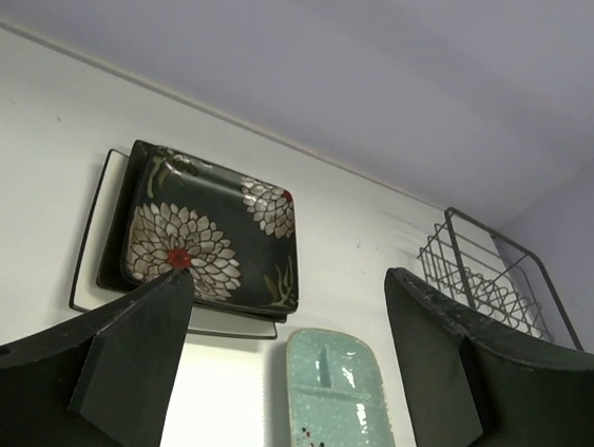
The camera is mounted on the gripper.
The extra depth of the spot at 395,63 over the spot at 62,379 is 0.615 metres.
The extra depth of the spot at 127,23 over the white plate @ 90,235 is 0.180 metres.
The extra depth of the spot at 481,235 over the spot at 212,378 is 0.567 metres.
The segment joining the white plate @ 90,235 and the spot at 62,379 has a length of 0.385 metres.
In camera coordinates, the spot at 402,422 has a depth of 0.499 metres.
In the real scene, the spot at 402,422 and the spot at 481,235 are separated by 0.605 metres, point to point.
